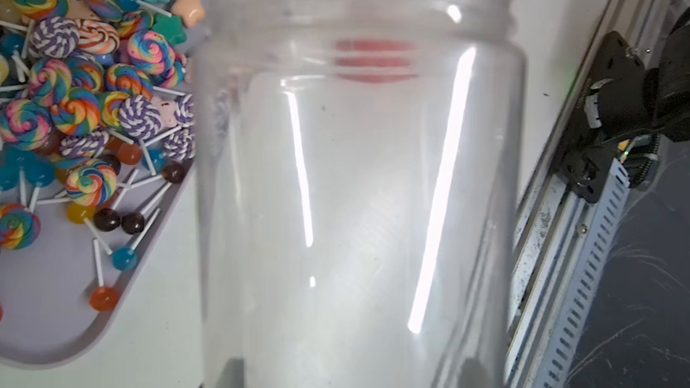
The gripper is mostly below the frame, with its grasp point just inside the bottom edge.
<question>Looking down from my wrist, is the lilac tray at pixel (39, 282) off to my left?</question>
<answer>yes</answer>
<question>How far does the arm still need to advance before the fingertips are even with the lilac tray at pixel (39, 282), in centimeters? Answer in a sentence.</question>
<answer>Along the tool axis, the lilac tray at pixel (39, 282) sits beyond the tool tip by 11.7 cm.</answer>
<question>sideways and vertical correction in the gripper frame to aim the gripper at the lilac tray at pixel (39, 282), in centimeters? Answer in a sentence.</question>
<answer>The sideways and vertical offset from the gripper's axis to the lilac tray at pixel (39, 282) is 19.3 cm to the left and 8.0 cm down.</answer>
